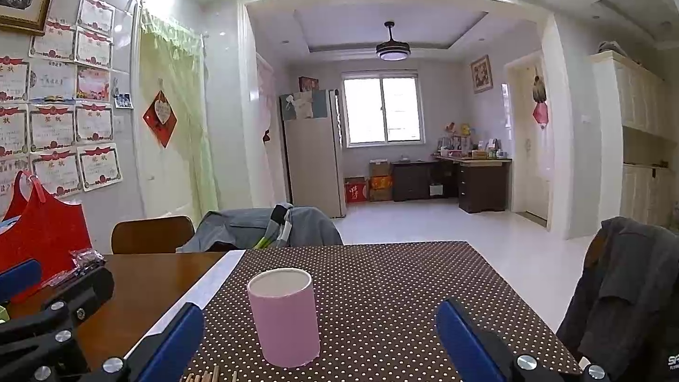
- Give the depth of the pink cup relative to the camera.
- 14.3 inches
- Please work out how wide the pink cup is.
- 3.3 inches
